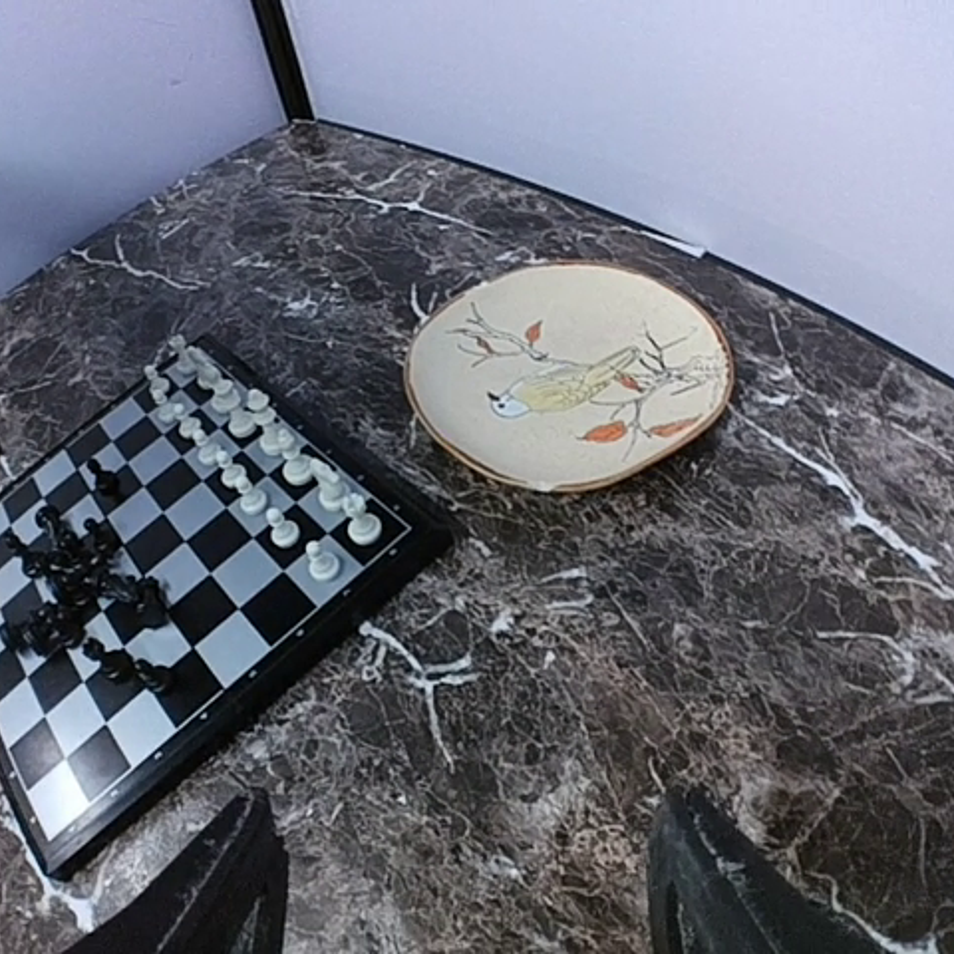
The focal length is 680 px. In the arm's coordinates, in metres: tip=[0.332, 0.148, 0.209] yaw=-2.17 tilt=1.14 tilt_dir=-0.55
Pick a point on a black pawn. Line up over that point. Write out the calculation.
Black pawn: pixel (106, 481)
Spot straight below the gripper: (524, 904)
Gap right in the picture ≈ -0.259 m
Gap up in the picture ≈ 0.237 m
Picture right, in the arm's axes = (cos(yaw), sin(yaw)) = (cos(-2.17), sin(-2.17)) = (-0.564, -0.826)
Picture up, in the arm's axes = (-sin(yaw), cos(yaw)) = (0.826, -0.564)
Move = gap right * picture right + gap up * picture up = -0.259 * (-0.564, -0.826) + 0.237 * (0.826, -0.564) = (0.342, 0.080) m
Goal = tip + move = (0.332, 0.148) + (0.342, 0.080) = (0.674, 0.228) m
Distance to move = sqrt(0.342^2 + 0.080^2) = 0.351 m
Lined up before moving (within 0.02 m)? 0.351 >= 0.02, so no
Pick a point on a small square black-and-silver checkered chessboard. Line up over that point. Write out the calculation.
Small square black-and-silver checkered chessboard: pixel (88, 746)
Spot straight below the gripper: (524, 904)
Gap right in the picture ≈ -0.220 m
Gap up in the picture ≈ 0.064 m
Picture right, in the arm's axes = (cos(yaw), sin(yaw)) = (cos(-2.17), sin(-2.17)) = (-0.564, -0.826)
Picture up, in the arm's axes = (-sin(yaw), cos(yaw)) = (0.826, -0.564)
Move = gap right * picture right + gap up * picture up = -0.220 * (-0.564, -0.826) + 0.064 * (0.826, -0.564) = (0.177, 0.146) m
Goal = tip + move = (0.332, 0.148) + (0.177, 0.146) = (0.509, 0.294) m
Distance to move = sqrt(0.177^2 + 0.146^2) = 0.229 m
Lined up before moving (within 0.02 m)? 0.229 >= 0.02, so no
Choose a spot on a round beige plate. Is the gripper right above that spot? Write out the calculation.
Round beige plate: pixel (565, 376)
Spot straight below the gripper: (524, 904)
Gap right in the picture ≈ 0.041 m
Gap up in the picture ≈ 0.295 m
Picture right, in the arm's axes = (cos(yaw), sin(yaw)) = (cos(-2.17), sin(-2.17)) = (-0.564, -0.826)
Picture up, in the arm's axes = (-sin(yaw), cos(yaw)) = (0.826, -0.564)
Move = gap right * picture right + gap up * picture up = 0.041 * (-0.564, -0.826) + 0.295 * (0.826, -0.564) = (0.221, -0.200) m
Goal = tip + move = (0.332, 0.148) + (0.221, -0.200) = (0.553, -0.052) m
Distance to move = sqrt(0.221^2 + (-0.200)^2) = 0.298 m
Lined up (within 0.02 m)? 0.298 >= 0.02, so no
